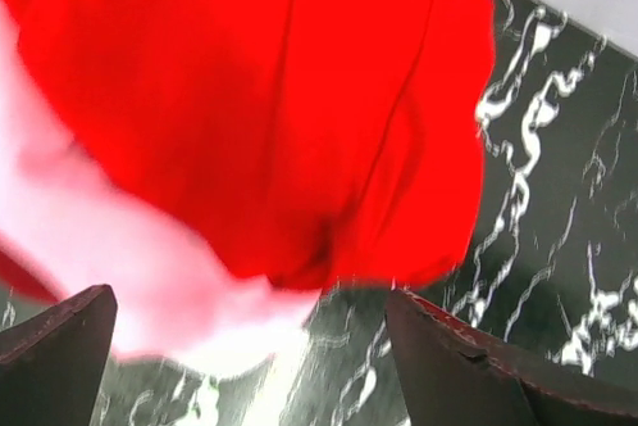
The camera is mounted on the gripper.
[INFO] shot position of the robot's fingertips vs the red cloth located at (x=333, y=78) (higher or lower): Lower
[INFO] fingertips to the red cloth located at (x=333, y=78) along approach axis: 0.07 meters
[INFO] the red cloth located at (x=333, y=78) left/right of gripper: Right
